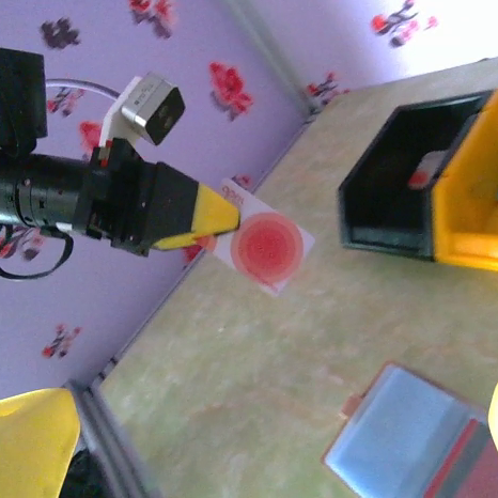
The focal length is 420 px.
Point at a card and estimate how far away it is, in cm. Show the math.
Position in the image: (268, 247)
Endpoints: (231, 267), (271, 209)
Apparent size = √((271 - 231)² + (267 - 209)²) = 70 px
Physical size ≈ 5.3 cm
Depth = focal length × physical size / apparent size = 420 × 5.3 / 70 = 31.8 cm
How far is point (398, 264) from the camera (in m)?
0.44
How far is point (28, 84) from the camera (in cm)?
28.1
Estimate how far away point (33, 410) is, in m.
0.08
